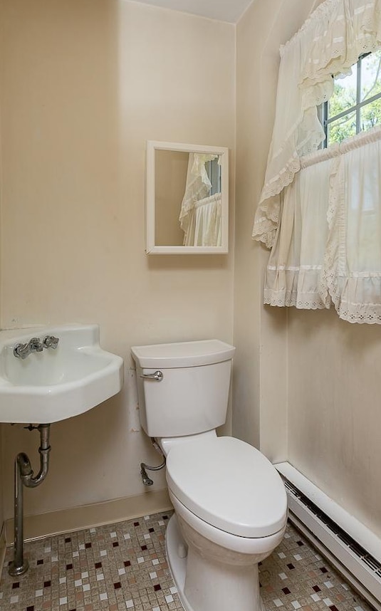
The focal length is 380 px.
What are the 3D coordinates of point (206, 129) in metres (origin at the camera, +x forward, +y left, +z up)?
(1.78, -0.08, 0.82)

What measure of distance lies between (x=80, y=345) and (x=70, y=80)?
43.0 inches

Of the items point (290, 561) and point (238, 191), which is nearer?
point (290, 561)

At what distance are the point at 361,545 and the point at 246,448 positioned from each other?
459 millimetres

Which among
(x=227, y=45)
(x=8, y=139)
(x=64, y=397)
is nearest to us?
(x=64, y=397)

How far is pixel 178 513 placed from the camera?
1.25 metres

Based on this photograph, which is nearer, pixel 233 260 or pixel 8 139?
pixel 8 139

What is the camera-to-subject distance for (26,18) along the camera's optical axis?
4.87ft

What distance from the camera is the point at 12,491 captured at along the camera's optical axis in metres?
1.58

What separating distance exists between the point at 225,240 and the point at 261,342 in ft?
1.57

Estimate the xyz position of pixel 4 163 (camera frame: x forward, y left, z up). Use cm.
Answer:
(148, 73, 56)

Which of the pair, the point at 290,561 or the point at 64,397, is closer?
the point at 64,397

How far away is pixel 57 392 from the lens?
114 centimetres

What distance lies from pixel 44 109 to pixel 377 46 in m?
1.21

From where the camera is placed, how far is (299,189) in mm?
1493

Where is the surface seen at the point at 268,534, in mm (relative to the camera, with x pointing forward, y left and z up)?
(1068, -212, -628)

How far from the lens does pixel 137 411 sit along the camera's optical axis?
1753mm

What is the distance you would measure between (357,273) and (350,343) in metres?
0.29

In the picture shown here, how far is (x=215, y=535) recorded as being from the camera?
1092mm

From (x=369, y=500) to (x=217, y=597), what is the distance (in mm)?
591

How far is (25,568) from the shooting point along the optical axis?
1450 millimetres

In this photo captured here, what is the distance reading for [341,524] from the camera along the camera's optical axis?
1.37 metres

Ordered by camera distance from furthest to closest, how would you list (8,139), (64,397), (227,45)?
(227,45), (8,139), (64,397)
